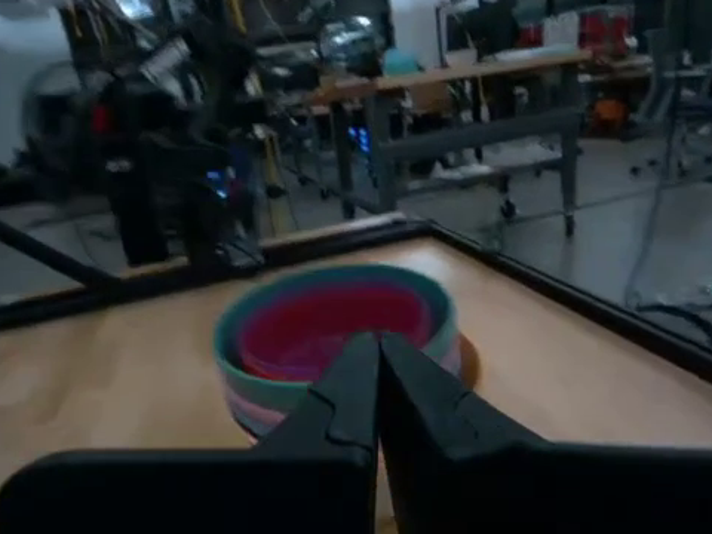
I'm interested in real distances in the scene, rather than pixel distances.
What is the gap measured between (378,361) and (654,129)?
599.9 centimetres

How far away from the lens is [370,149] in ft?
8.13

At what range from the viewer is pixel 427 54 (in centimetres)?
256.0

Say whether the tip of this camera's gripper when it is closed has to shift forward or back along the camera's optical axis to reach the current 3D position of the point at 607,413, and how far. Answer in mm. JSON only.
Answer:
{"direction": "forward", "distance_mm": 254}

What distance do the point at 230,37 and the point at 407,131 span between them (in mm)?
1967

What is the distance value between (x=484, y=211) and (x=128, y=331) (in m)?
3.26

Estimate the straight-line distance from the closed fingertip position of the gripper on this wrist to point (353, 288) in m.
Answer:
0.26

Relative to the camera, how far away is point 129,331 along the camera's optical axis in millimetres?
598

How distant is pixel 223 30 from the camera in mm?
700

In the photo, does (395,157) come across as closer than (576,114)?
Yes

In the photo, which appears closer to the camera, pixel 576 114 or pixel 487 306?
pixel 487 306

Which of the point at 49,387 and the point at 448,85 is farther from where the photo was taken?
the point at 448,85

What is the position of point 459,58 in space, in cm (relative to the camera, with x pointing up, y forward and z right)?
(105.4, 245.6, 51.7)

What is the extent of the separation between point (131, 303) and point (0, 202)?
0.45 meters

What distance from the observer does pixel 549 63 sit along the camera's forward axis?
2540 millimetres

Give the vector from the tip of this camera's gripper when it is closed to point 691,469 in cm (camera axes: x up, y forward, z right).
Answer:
(0.4, -7.4, 2.1)

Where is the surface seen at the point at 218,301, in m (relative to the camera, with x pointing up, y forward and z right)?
(-0.049, 0.661, -0.193)

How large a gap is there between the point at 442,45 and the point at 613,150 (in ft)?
11.48

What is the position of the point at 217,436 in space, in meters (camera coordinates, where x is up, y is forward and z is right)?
(-0.138, 0.382, -0.113)

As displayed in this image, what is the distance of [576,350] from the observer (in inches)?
17.55

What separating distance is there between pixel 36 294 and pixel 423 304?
700 mm

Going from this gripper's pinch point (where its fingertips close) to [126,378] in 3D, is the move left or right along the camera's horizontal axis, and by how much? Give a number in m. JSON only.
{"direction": "left", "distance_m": 0.244}

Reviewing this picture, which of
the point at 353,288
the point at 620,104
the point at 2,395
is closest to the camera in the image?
the point at 353,288

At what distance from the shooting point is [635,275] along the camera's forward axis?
232.4cm

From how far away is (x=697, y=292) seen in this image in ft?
6.66

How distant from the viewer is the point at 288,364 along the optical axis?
1.114 ft

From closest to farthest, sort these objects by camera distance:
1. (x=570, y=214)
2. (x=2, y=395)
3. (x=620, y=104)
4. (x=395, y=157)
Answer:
1. (x=2, y=395)
2. (x=395, y=157)
3. (x=570, y=214)
4. (x=620, y=104)
